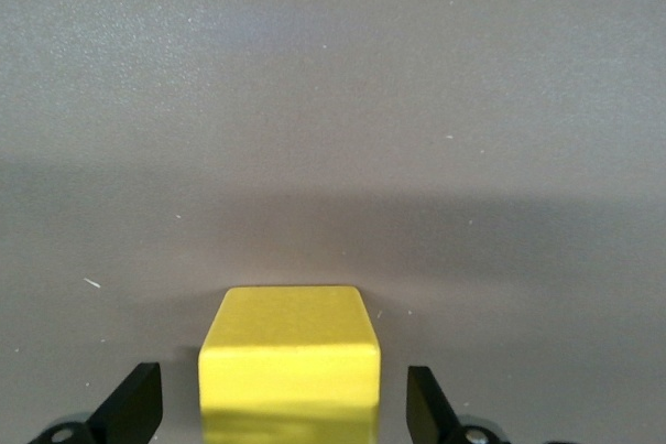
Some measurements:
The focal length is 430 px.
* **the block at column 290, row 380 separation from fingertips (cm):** 5.0
